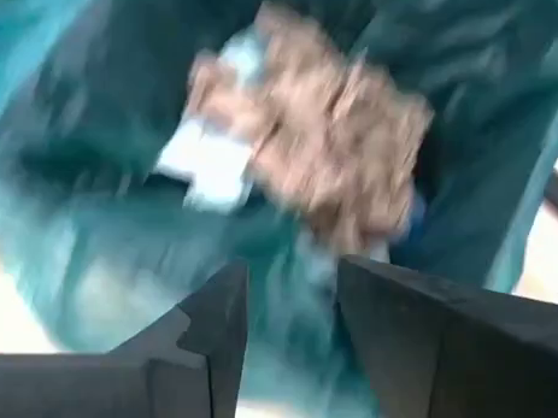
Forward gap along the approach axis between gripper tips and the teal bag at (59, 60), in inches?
I'd say 3.7 inches.
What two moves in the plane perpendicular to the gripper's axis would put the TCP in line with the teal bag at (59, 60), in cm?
Move 10.1 centimeters left and 5.5 centimeters up.
